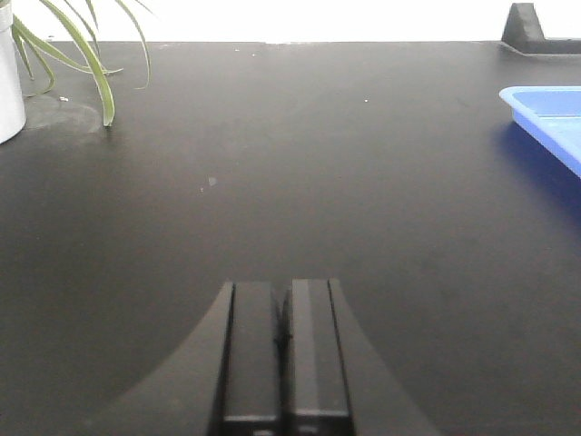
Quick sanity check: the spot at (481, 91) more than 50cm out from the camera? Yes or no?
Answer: yes
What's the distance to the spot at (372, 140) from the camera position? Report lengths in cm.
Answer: ~50.0cm
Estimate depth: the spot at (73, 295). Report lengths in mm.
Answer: ~303mm
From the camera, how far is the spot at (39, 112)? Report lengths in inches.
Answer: ~22.0in
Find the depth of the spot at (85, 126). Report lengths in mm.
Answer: ~524mm
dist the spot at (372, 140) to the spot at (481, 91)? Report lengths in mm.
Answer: ~229mm
